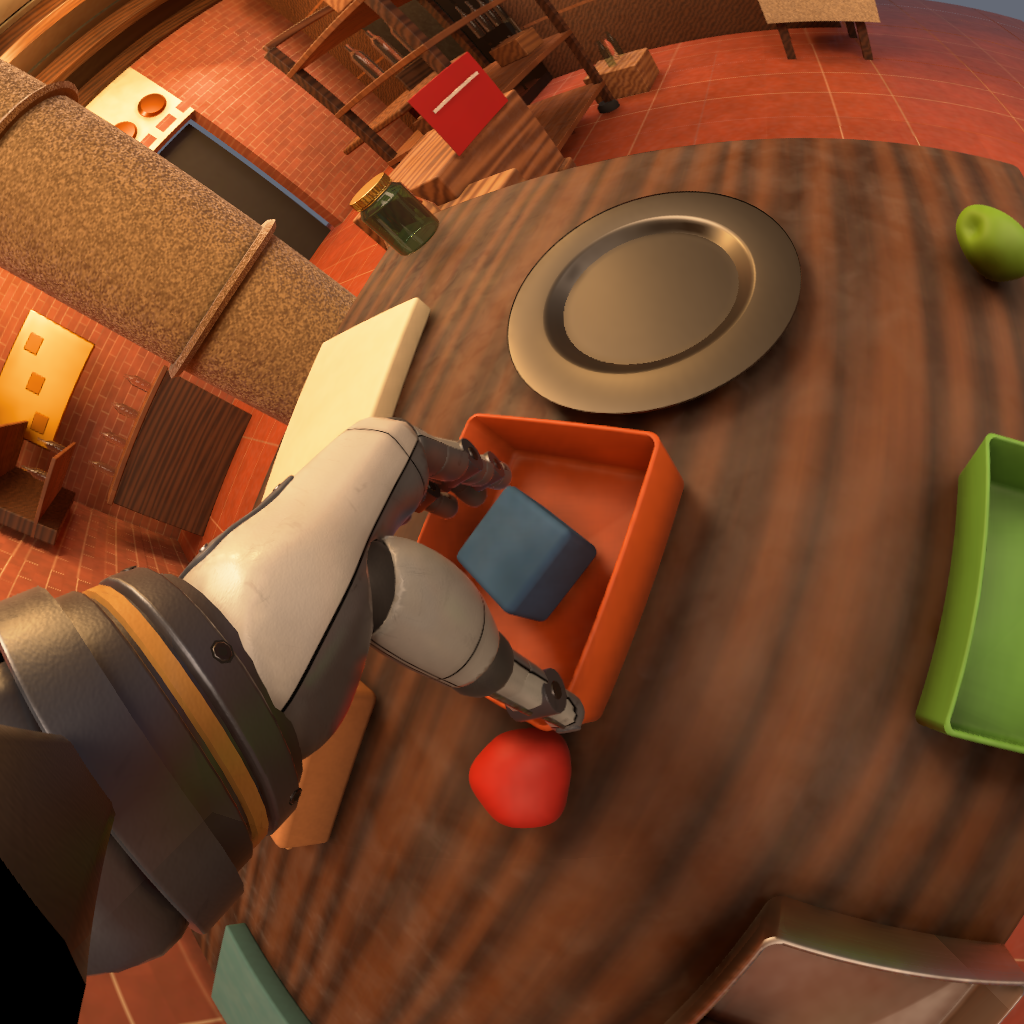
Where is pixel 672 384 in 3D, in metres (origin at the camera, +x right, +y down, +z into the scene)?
(0.105, -0.083, 0.269)

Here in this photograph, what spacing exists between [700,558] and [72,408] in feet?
15.63

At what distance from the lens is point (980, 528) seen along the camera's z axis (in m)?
0.12

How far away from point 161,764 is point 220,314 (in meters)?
1.09

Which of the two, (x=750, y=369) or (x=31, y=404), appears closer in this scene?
(x=750, y=369)

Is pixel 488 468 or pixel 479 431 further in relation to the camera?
pixel 479 431

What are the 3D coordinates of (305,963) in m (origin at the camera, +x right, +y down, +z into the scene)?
(-0.239, 0.523, 0.280)

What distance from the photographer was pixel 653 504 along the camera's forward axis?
22.2cm

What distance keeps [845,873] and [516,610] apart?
0.811ft

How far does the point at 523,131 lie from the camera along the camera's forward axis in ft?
3.50

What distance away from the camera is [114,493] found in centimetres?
238.6

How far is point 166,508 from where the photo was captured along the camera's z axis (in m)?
2.77

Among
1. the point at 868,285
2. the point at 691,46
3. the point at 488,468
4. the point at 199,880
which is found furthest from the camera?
the point at 691,46

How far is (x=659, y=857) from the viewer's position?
18.9 centimetres

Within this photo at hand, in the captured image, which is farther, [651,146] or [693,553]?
[651,146]

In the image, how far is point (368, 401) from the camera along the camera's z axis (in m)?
0.45

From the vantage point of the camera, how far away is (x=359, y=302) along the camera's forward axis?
65.8 cm

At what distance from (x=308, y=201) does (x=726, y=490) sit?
559.6 centimetres

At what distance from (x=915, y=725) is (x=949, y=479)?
135 millimetres

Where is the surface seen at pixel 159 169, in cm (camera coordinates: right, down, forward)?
(-79.5, -77.3, 55.5)

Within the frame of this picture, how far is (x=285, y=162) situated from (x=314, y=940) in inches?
226.48

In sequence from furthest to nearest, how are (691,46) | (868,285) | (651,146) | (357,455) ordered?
(691,46), (651,146), (868,285), (357,455)

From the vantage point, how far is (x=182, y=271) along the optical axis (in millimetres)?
679
